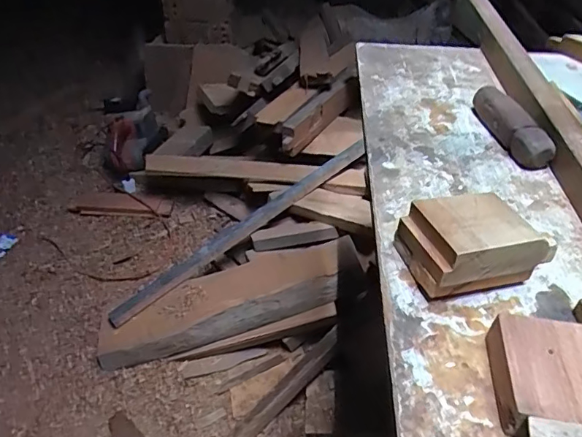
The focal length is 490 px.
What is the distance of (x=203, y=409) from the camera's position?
113.1 cm

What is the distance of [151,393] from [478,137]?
928mm

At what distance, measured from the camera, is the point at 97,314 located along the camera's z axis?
4.274ft

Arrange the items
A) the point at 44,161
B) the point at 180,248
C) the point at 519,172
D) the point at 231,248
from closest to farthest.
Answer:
1. the point at 519,172
2. the point at 231,248
3. the point at 180,248
4. the point at 44,161

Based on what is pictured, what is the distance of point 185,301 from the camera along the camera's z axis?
124.8cm

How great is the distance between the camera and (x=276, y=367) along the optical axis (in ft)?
4.003

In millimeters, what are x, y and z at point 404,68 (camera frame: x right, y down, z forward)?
(193, -256, 830)

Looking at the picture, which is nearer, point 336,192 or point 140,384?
point 140,384

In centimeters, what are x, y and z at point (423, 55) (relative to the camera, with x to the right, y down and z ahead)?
(24.0, -29.7, 88.5)

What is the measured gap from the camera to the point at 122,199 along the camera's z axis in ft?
5.461

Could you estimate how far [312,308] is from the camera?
3.937 ft

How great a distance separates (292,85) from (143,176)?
23.16 inches

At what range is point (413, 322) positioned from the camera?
436 millimetres

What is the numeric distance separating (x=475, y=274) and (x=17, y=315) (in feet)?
4.184

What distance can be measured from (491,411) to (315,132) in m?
1.313

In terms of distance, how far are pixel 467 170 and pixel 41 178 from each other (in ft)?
5.216

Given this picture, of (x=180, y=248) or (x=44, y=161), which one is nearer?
(x=180, y=248)

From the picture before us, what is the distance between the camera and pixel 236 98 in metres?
1.760

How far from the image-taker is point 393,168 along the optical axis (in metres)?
0.614

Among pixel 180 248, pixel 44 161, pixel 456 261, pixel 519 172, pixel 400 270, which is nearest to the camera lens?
pixel 456 261

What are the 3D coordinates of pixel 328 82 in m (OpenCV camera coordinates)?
(0.129, -0.463, 1.655)

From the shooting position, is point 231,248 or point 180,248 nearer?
point 231,248

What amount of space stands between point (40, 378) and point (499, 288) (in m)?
1.137
